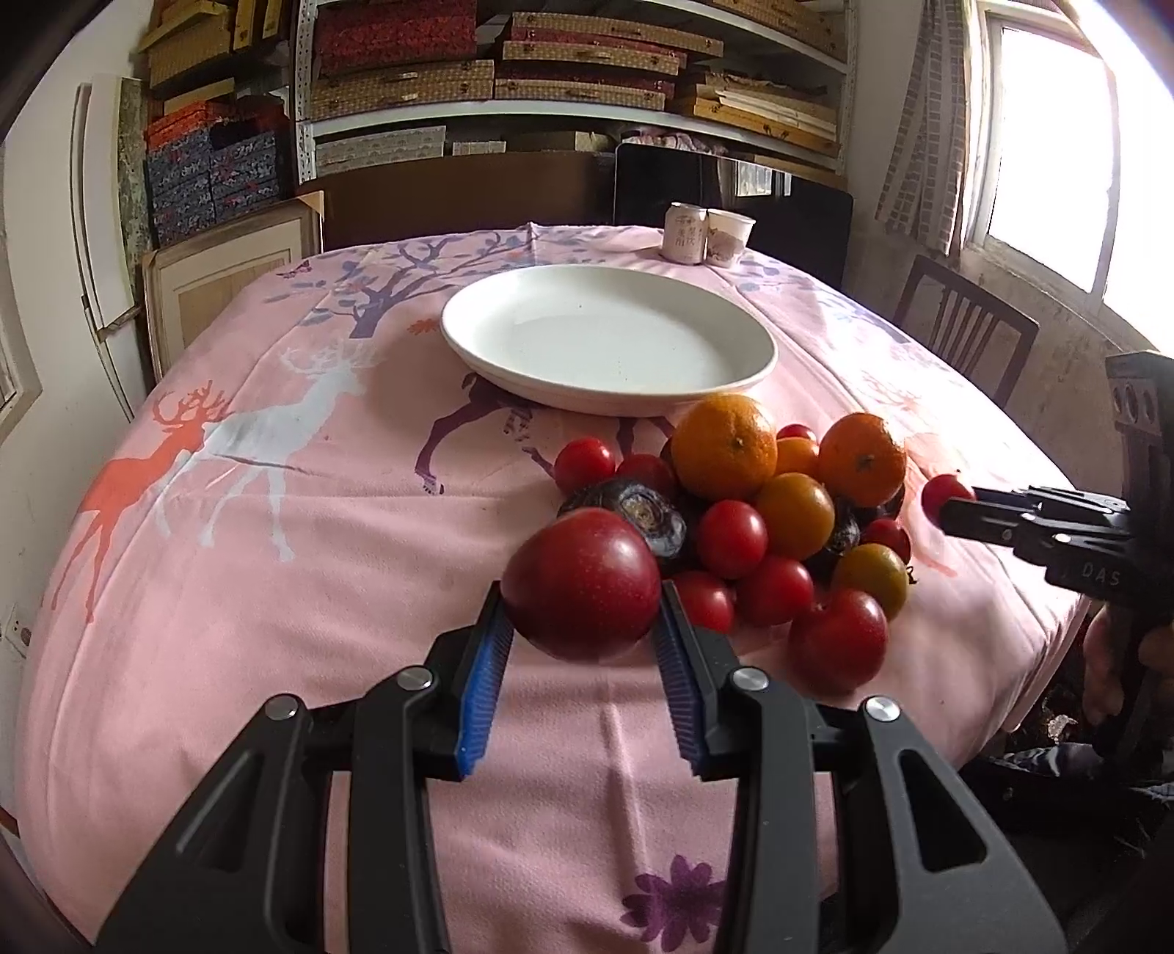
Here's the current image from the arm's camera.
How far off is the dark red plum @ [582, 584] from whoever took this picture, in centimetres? Depth: 9.7 centimetres.
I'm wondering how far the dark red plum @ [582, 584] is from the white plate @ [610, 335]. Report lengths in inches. Roughly 12.1 inches in a straight line.
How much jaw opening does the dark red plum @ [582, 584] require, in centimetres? 3.6 centimetres or so.
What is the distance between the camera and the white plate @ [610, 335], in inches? 14.4 inches from the camera.
